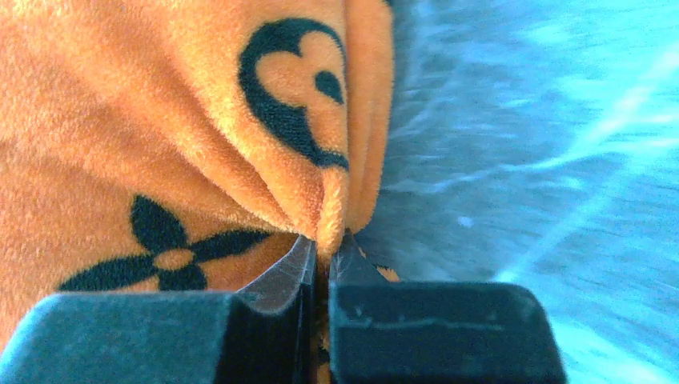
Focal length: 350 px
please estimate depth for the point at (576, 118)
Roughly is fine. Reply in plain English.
From the viewpoint of this photo, the point at (576, 118) is 0.16 metres away.
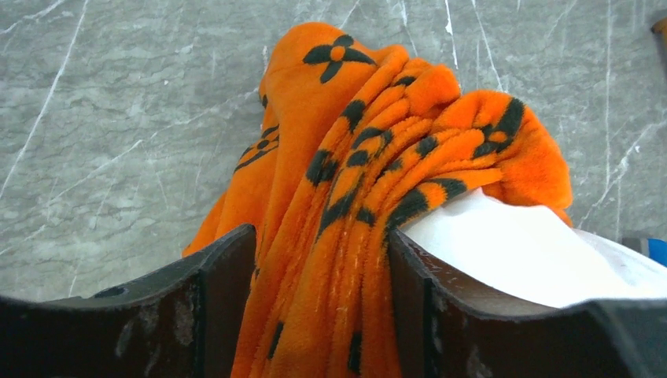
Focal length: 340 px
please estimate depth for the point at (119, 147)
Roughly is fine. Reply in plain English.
From the viewpoint of this photo, the point at (119, 147) is 0.31 metres away.
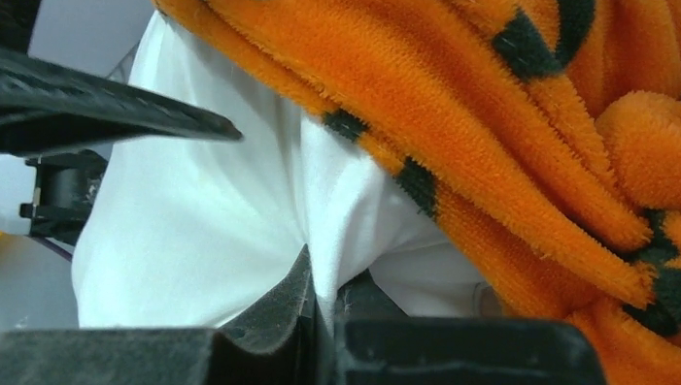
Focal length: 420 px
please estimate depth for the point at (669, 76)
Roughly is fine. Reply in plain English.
From the viewpoint of this photo, the point at (669, 76) is 0.11 metres away.
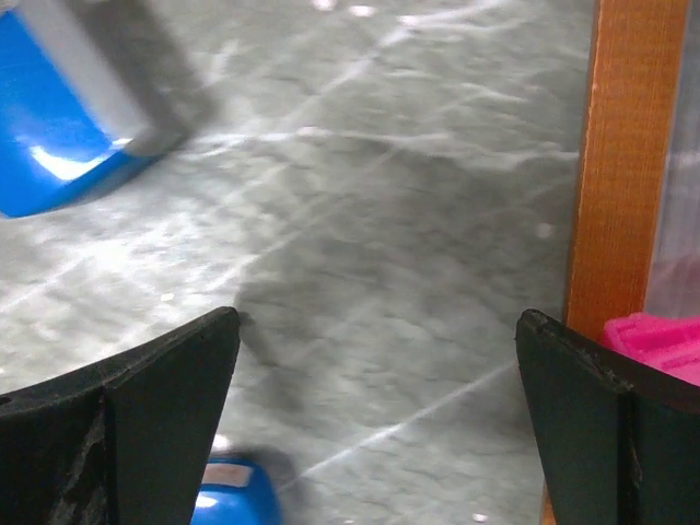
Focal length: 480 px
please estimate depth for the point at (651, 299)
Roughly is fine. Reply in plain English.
From the viewpoint of this photo, the point at (651, 299) is 0.15 metres away.
